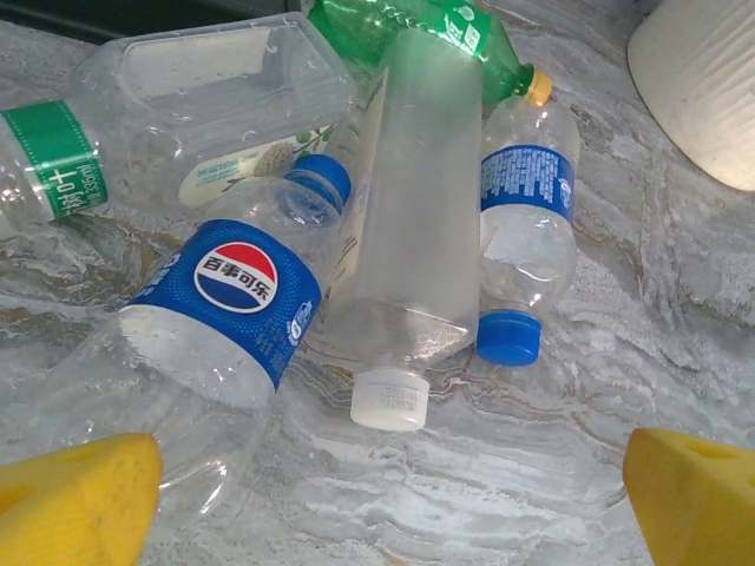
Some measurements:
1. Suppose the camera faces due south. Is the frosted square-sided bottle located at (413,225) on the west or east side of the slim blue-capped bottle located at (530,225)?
East.
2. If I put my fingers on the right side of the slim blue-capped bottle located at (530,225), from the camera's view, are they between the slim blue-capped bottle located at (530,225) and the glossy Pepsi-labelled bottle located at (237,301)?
No.
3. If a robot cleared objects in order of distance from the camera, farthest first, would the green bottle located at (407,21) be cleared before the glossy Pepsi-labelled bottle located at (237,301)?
Yes.
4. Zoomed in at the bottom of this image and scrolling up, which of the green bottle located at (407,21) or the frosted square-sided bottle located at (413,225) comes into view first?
The frosted square-sided bottle.
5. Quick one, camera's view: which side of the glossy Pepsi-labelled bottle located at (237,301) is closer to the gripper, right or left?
Right.
